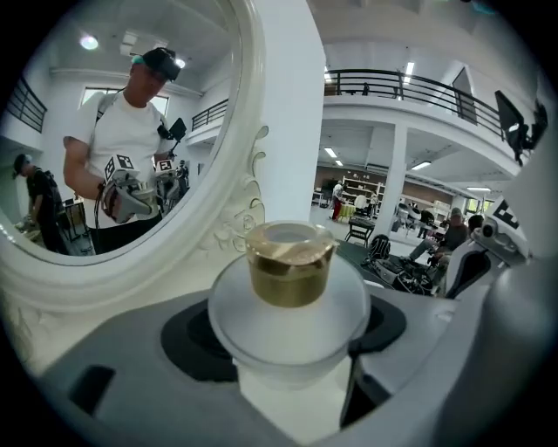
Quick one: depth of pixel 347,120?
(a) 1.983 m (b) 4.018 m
(a) 1.983 m
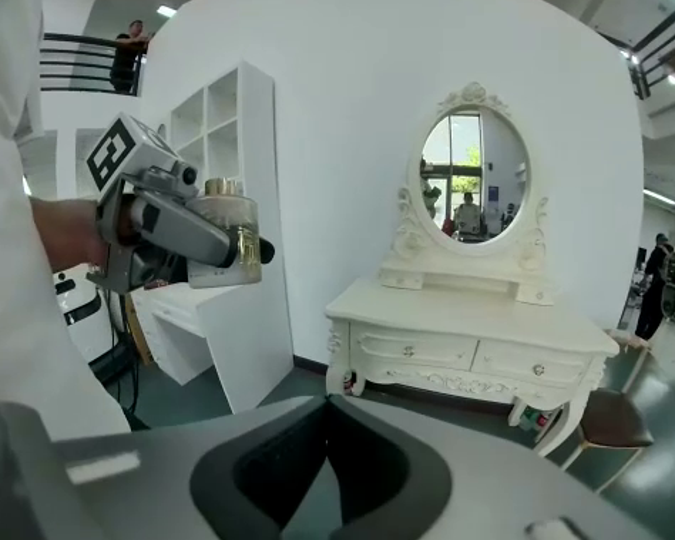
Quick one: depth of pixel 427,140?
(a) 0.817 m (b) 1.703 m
(a) 0.817 m
